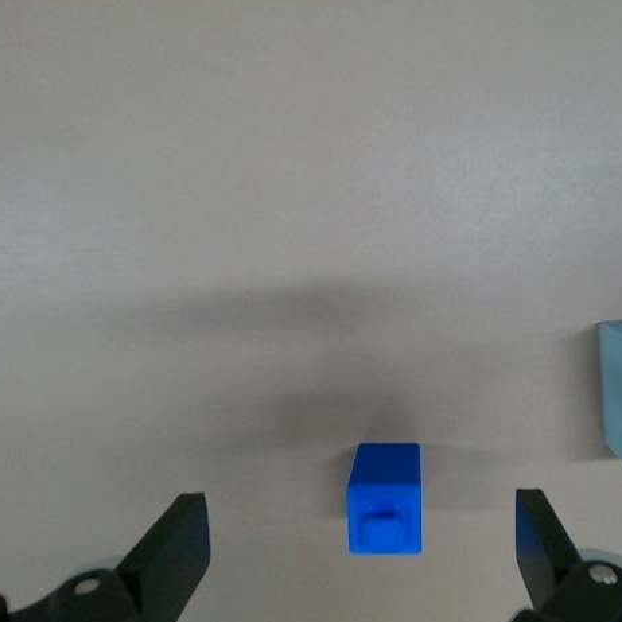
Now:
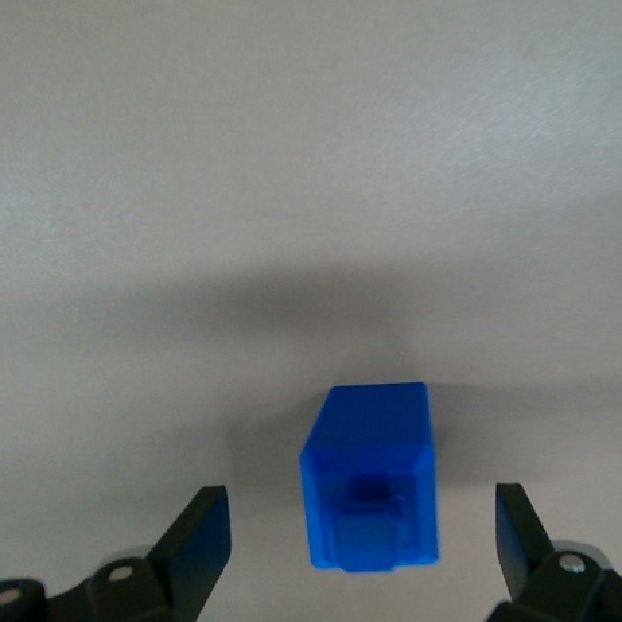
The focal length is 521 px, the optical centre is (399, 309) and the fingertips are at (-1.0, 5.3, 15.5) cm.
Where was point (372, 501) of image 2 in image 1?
[386, 513]
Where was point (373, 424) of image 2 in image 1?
[388, 468]
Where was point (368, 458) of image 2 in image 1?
[386, 487]
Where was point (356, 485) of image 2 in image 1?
[378, 505]
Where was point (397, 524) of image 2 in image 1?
[399, 527]
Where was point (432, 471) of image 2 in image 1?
[420, 497]
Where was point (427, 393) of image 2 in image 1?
[420, 451]
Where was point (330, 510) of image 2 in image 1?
[363, 517]
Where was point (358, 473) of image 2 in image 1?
[380, 499]
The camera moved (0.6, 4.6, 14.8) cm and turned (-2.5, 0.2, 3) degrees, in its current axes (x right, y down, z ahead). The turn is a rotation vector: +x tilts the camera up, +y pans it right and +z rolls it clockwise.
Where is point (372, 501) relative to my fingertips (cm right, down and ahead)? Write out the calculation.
In image 1: (386, 513)
Lens distortion: small
With the camera's turn undone = (386, 513) rotated by (2.5, -0.2, -3) degrees = (394, 488)
Disparity in x = 394 - 372 = 22 px
Pixels from centre = 394 - 399 = -5 px
Depth = (focal length * move right - pixels from centre * move ahead) / disparity = (521 * 0.6 - (-5) * 14.8) / 22 = (312.6 - (-74)) / 22 = 386.6 / 22 = 17.6 cm
Right of the camera = (x - centre x) * depth / focal length = (372 - 399) * 17.6 / 521 = -0.9 cm
Down from the camera = (y - centre y) * depth / focal length = (501 - 309) * 17.6 / 521 = 6.5 cm
Offset = (right, down, depth) - fingertips = (-0.9, 6.5, 17.6) - (-1.0, 5.3, 15.5) = (0.1, 1.2, 2.1) cm
Is that point where the fingertips would close? no
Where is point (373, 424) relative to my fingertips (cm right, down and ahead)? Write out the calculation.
In image 1: (388, 468)
Lens distortion: small
With the camera's turn undone = (388, 468) rotated by (2.5, -0.2, -3) degrees = (394, 444)
Disparity in x = 394 - 373 = 21 px
Pixels from centre = 394 - 399 = -5 px
Depth = (focal length * move right - pixels from centre * move ahead) / disparity = (521 * 0.6 - (-5) * 14.8) / 21 = (312.6 - (-74)) / 21 = 386.6 / 21 = 18.4 cm
Right of the camera = (x - centre x) * depth / focal length = (373 - 399) * 18.4 / 521 = -0.9 cm
Down from the camera = (y - centre y) * depth / focal length = (424 - 309) * 18.4 / 521 = 4.1 cm
Offset = (right, down, depth) - fingertips = (-0.9, 4.1, 18.4) - (-1.0, 5.3, 15.5) = (0.1, -1.2, 2.9) cm
Is that point where the fingertips would close? no
